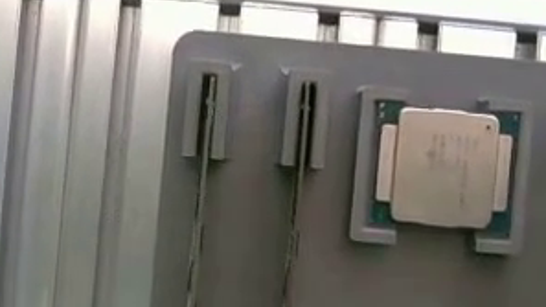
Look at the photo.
[request] Does the square silver processor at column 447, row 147 have a width smaller than 20mm? Answer yes or no.
[reply] No.
[request] State which way the square silver processor must move sideways for it to be horizontally centred in the photo.
[reply] Left.
